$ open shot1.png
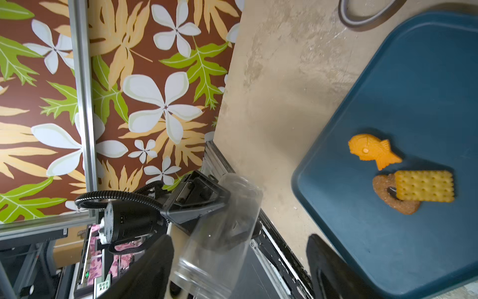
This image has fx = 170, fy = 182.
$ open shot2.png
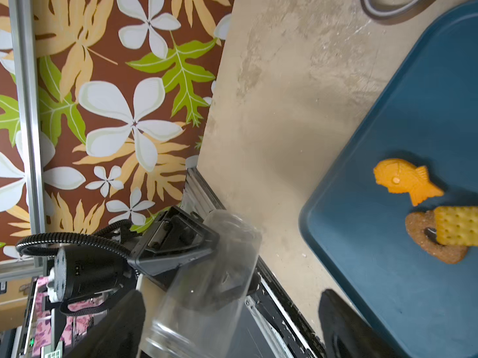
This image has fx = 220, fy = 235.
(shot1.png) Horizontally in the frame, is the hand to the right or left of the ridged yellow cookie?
left
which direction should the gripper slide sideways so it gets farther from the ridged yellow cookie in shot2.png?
left
